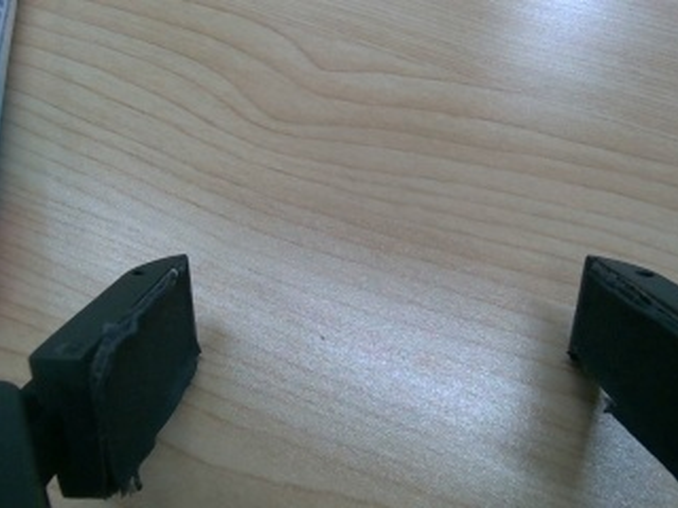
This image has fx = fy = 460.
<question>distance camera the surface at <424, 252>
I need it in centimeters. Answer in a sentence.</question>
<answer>The surface at <424, 252> has a depth from the camera of 11.4 centimeters.</answer>
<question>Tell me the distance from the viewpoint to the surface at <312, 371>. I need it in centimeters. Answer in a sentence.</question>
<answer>The estimated depth of the surface at <312, 371> from the camera is 10.1 centimeters.</answer>
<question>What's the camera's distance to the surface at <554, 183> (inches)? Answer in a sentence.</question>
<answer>From the lens, the surface at <554, 183> is about 4.9 inches away.</answer>
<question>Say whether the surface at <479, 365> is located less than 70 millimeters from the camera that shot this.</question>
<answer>No.</answer>
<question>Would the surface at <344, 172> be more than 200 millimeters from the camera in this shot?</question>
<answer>No.</answer>
